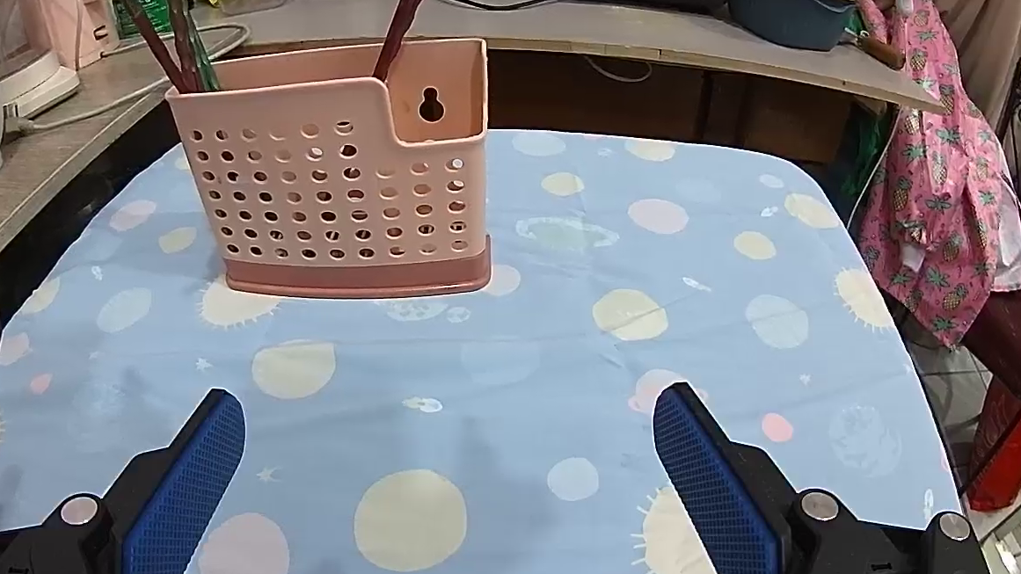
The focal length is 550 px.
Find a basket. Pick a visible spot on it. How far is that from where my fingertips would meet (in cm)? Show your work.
Where the fingertips would meet: pixel (455, 398), depth ~ 12.9 cm
Basket: pixel (338, 183), depth ~ 30.2 cm
Ahead = object depth - fingertip depth = 30.2 - 12.9 = 17.3 cm
Right of the fingertips ~ -6.5 cm
Down from the fingertips ~ -7.3 cm
Straight-line distance = sqrt(ahead**2 + right**2 + down**2) = sqrt(17.3**2 + (-6.5)**2 + (-7.3)**2) = 19.9 cm
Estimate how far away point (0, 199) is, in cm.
37.1
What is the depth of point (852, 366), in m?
0.269
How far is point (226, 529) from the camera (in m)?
0.225
